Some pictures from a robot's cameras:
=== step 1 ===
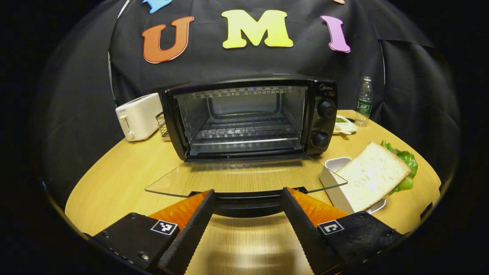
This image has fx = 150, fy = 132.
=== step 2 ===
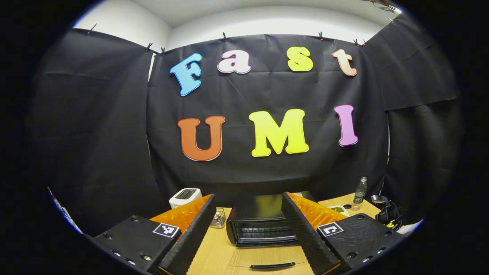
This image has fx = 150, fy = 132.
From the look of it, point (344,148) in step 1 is 30.5 cm from the camera.
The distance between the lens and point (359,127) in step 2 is 68.4 cm.
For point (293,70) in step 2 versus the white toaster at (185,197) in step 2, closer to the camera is the white toaster at (185,197) in step 2.
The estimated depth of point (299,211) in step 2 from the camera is 9.7 cm.
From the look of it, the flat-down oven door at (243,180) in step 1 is 26.1 cm from the camera.
